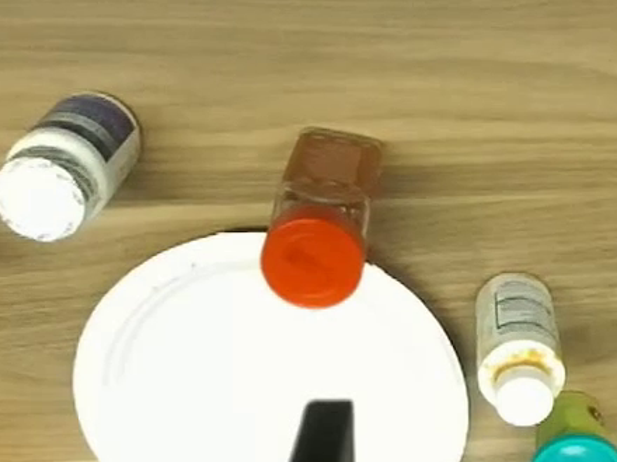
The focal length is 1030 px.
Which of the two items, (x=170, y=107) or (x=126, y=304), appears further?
(x=126, y=304)

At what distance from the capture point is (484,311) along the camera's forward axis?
518mm

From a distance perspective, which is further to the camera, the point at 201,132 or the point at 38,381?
the point at 38,381

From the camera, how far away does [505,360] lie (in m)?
0.474

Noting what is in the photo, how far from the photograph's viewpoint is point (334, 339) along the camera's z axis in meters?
0.570

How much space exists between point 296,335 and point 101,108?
159 millimetres

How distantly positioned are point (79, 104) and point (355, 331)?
7.23 inches

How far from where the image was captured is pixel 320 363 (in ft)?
1.897

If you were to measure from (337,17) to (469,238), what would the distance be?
0.433 ft

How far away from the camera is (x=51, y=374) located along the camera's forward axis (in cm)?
60.7

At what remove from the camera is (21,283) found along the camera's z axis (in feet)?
1.911

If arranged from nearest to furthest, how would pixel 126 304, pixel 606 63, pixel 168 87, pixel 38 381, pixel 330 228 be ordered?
pixel 330 228 → pixel 606 63 → pixel 168 87 → pixel 126 304 → pixel 38 381

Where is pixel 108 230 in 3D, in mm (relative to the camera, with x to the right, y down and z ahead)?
(-103, 0, 561)

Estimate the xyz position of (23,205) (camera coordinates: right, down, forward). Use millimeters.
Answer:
(-121, -10, 464)

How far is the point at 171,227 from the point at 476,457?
8.70 inches

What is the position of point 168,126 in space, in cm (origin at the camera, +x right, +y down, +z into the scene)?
(-6.8, -5.2, 53.1)

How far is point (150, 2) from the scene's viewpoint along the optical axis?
1.657 ft

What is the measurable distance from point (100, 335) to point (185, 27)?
17.4cm

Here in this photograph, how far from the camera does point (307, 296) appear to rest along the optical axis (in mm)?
438

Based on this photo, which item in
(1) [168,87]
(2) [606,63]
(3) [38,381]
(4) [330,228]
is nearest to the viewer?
(4) [330,228]

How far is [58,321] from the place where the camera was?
59.0 cm

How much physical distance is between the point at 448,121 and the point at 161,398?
234 millimetres
